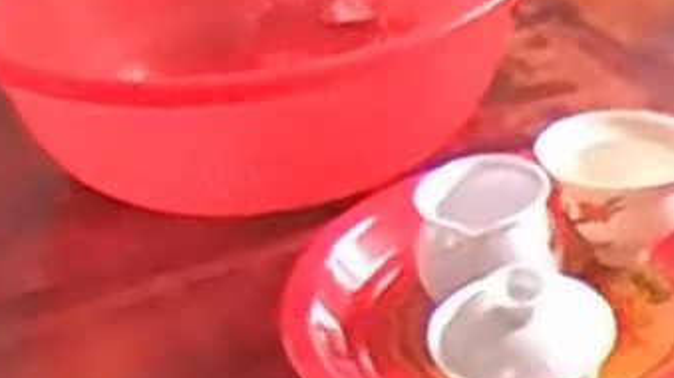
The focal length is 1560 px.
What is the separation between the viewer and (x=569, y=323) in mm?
685

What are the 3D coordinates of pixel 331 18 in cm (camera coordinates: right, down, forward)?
(-0.4, -12.3, 113.0)

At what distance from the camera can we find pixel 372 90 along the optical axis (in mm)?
852

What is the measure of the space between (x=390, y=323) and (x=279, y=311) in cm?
5.9

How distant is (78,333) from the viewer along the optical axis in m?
0.853

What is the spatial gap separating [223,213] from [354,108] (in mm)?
119

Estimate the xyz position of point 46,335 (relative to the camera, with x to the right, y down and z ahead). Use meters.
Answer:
(-0.154, 0.078, 0.857)

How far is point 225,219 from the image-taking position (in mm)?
923

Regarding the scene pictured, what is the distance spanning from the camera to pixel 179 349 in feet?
2.727

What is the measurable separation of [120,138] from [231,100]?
0.081 metres

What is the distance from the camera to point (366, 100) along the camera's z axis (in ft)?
2.806

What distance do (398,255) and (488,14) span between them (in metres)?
0.148

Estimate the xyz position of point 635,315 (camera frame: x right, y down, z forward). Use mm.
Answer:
(152, 65, 785)

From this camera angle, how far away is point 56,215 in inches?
36.52

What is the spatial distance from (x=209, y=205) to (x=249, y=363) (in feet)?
0.485

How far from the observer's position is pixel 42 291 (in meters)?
0.888

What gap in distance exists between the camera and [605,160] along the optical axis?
825 millimetres

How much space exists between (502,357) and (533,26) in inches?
18.03
